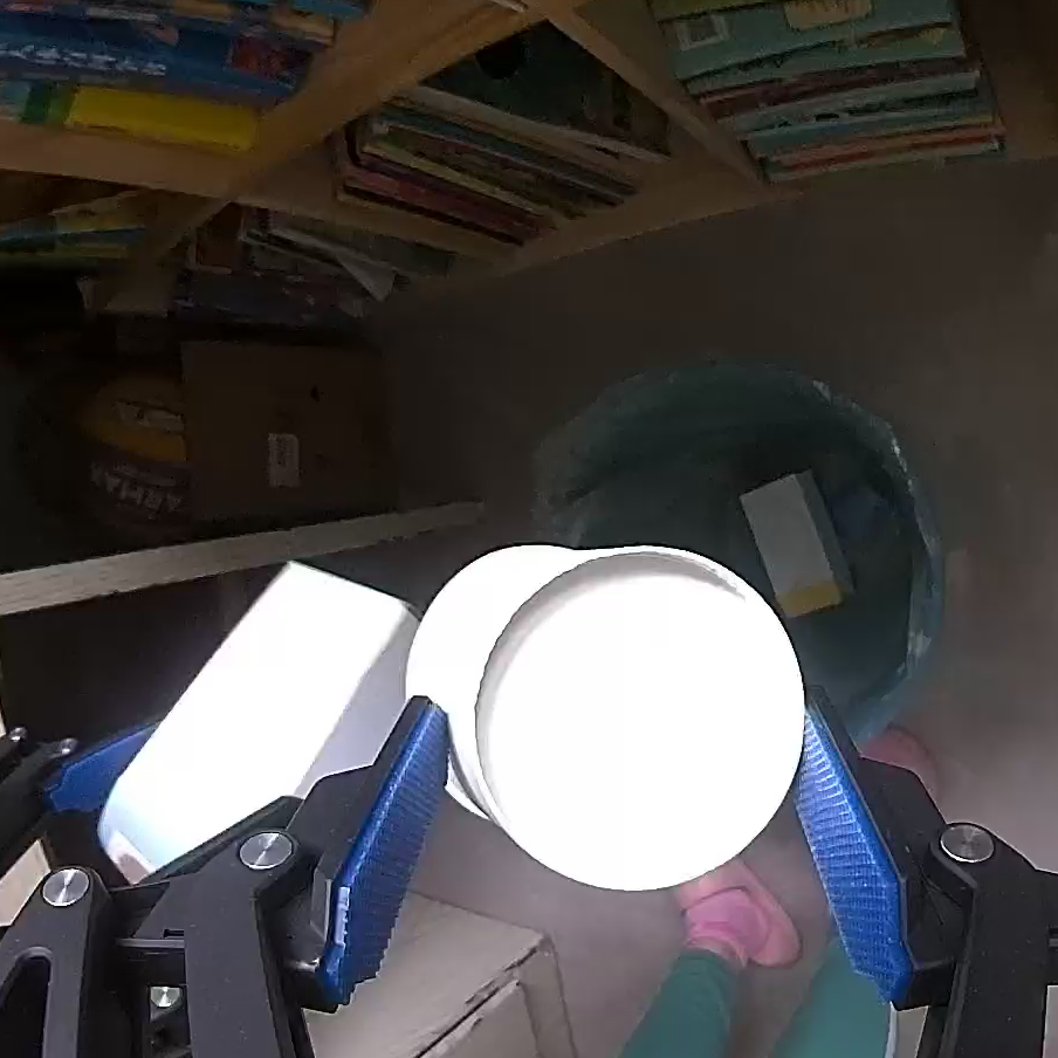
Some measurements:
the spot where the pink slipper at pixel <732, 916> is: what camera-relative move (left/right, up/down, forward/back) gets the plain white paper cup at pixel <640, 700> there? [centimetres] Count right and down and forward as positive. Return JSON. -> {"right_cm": 11.4, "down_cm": 36.5, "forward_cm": 53.9}
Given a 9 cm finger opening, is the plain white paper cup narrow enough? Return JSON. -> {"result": true}
